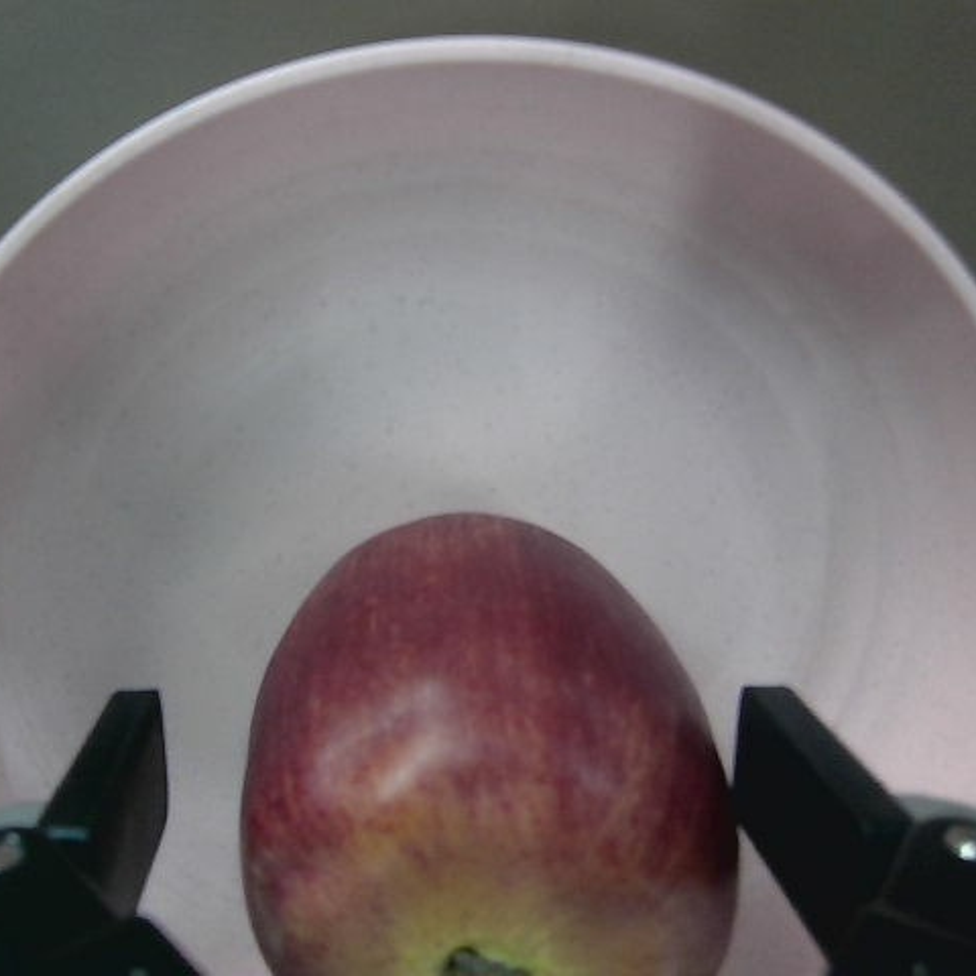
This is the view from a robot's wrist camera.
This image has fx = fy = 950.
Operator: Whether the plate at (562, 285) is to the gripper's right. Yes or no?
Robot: Yes.
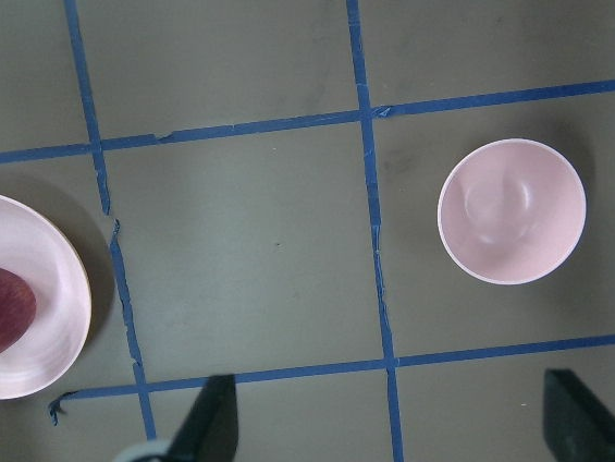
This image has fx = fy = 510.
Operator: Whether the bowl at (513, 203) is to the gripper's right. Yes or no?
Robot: Yes.
